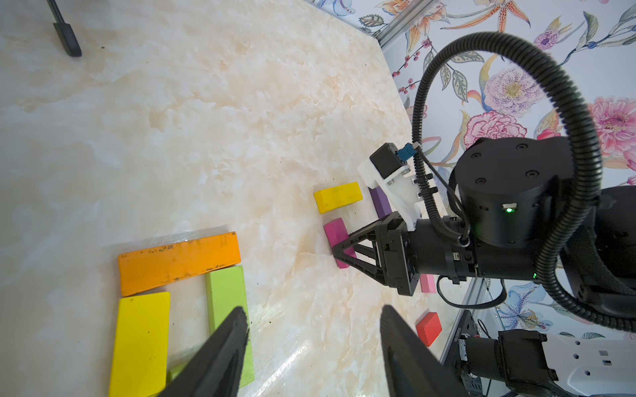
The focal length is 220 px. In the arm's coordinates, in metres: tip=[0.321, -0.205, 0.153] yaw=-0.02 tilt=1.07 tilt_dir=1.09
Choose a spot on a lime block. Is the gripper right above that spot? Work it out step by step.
Lime block: pixel (227, 295)
Where the gripper would land: (216, 312)
Error right in the image ≈ 0.007 m
Error up in the image ≈ 0.012 m
Image right, in the arm's axes = (cos(yaw), sin(yaw)) = (cos(-0.02), sin(-0.02)) = (1.000, -0.020)
Image up, in the arm's axes = (-sin(yaw), cos(yaw)) = (0.020, 1.000)
Move = error right × image right + error up × image up = 0.007 × (1.000, -0.020) + 0.012 × (0.020, 1.000) = (0.007, 0.012) m
Target = tip + move = (0.321, -0.205) + (0.007, 0.012) = (0.328, -0.193) m
Distance to move = √(0.007² + 0.012²) = 0.014 m
Lined up (within 0.02 m)? 0.014 < 0.02, so yes
